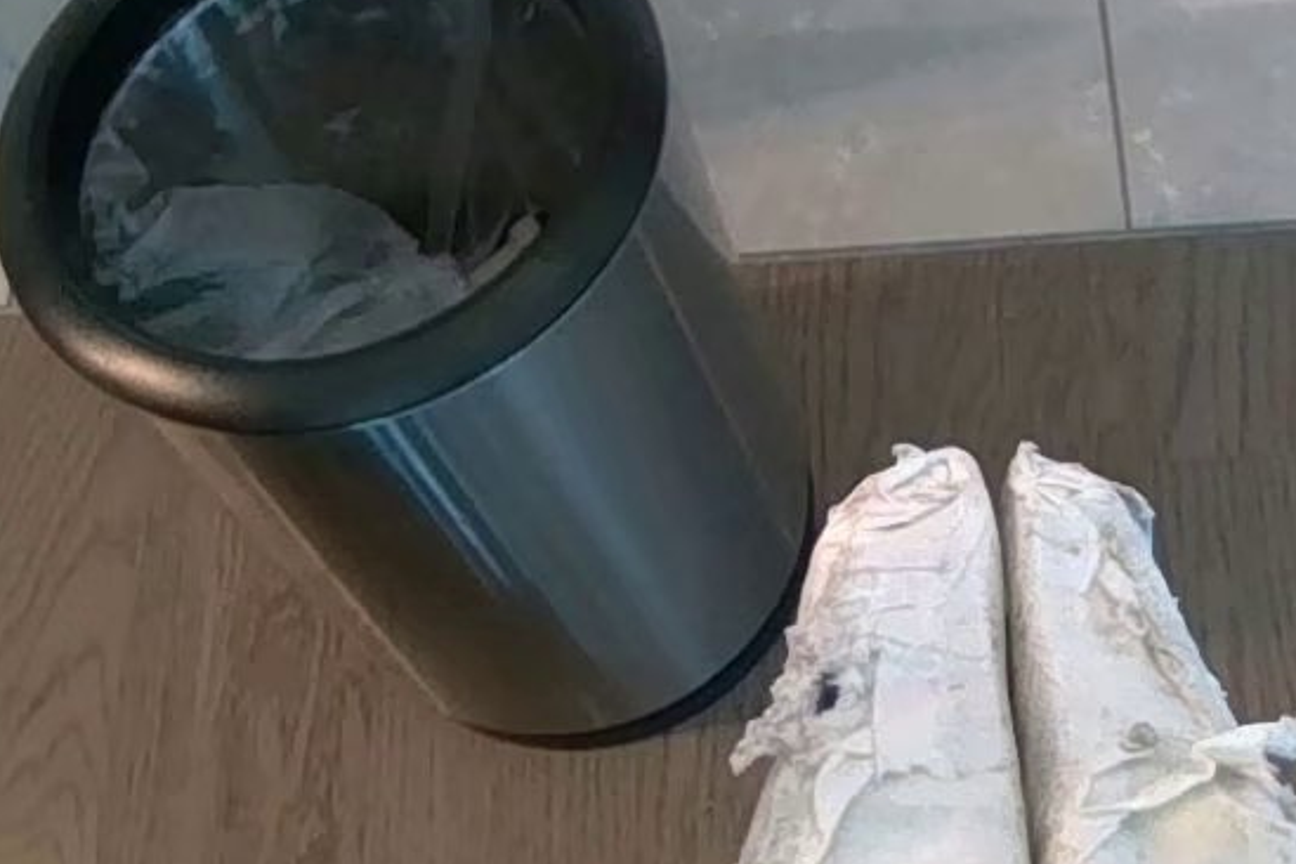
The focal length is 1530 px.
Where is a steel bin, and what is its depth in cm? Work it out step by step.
Location: (522, 496)
Endpoints: (258, 499), (665, 56)
Size in the image = sqrt((665 - 258)^2 + (499 - 56)^2) = 602 px
Physical size ≈ 18.5 cm
Depth = focal length * physical size / size in the image = 1530 * 18.5 / 602 = 47.0 cm
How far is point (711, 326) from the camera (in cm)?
53.6
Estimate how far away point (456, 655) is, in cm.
60.7
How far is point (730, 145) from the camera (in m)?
0.847
